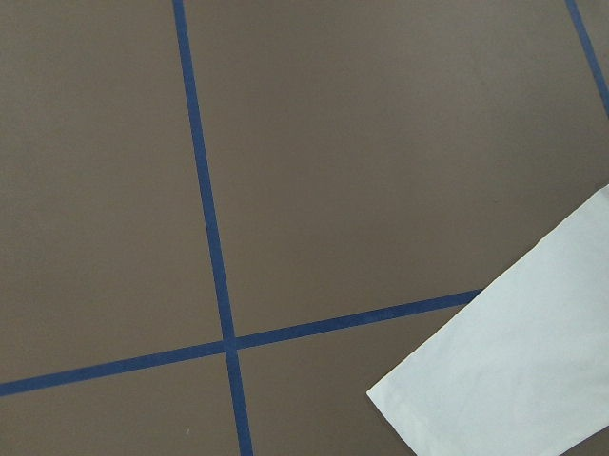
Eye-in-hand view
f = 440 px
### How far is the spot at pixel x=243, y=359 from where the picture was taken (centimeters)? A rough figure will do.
Roughly 36 cm from the viewpoint.

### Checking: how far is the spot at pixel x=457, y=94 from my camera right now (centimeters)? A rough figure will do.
Estimated at 43 cm.

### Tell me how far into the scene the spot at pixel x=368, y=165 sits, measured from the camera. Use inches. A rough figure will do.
Somewhere near 16 in.

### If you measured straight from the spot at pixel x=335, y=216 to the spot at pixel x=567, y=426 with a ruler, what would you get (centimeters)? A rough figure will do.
I get 26 cm.

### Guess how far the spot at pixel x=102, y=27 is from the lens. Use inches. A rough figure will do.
17 in from the camera.

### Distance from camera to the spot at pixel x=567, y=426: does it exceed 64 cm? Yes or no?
No

